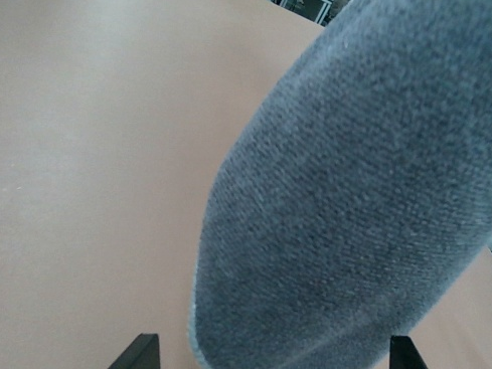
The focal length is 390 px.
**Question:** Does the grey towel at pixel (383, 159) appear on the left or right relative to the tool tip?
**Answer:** right

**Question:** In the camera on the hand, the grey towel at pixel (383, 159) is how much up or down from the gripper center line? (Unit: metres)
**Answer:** up: 0.077 m

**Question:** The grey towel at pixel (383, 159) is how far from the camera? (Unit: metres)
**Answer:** 0.133 m

